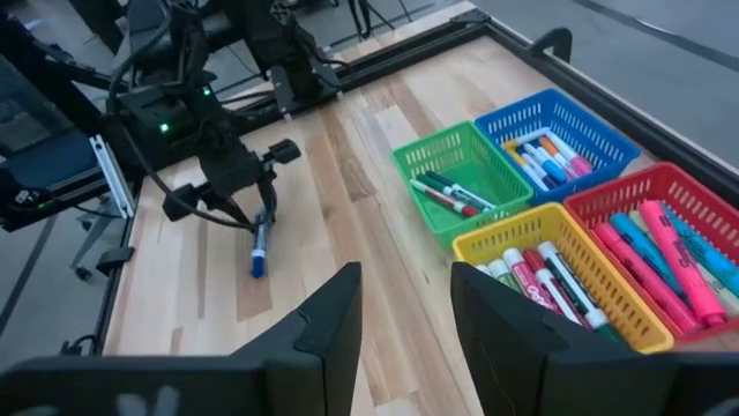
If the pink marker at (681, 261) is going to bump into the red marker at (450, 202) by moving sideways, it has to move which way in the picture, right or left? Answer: Left
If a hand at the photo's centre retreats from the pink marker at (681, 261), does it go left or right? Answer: Left
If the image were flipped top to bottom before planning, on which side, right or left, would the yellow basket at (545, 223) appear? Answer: Right
